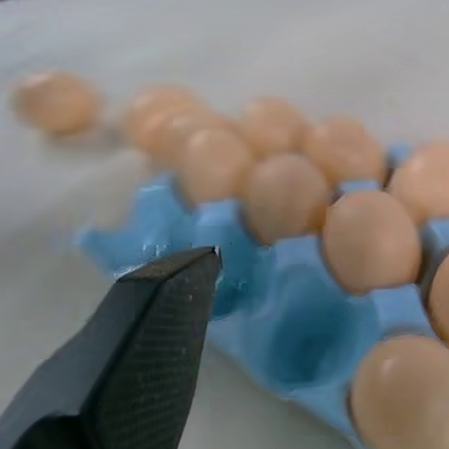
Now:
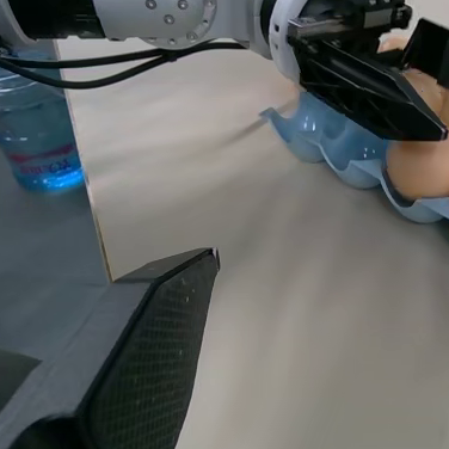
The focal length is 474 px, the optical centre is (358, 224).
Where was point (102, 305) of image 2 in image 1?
on the gripper
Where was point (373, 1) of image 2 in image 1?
moved
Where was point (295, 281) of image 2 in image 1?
out of view
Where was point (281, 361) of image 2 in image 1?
out of view
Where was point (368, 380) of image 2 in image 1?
out of view
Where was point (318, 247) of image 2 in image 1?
hidden
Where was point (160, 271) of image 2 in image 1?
on the gripper
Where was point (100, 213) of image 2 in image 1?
out of view
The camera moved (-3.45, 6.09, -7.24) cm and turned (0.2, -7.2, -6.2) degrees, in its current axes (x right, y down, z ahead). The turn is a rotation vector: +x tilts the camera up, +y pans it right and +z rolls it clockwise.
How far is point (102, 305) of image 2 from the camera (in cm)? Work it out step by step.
Match in image 1: it moves with the camera, so can't triangulate
Depth by eye ≈ 7.0 cm
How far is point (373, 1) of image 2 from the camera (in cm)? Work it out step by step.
Match in image 1: it moved, so can't triangulate
Depth by eye ≈ 24.2 cm
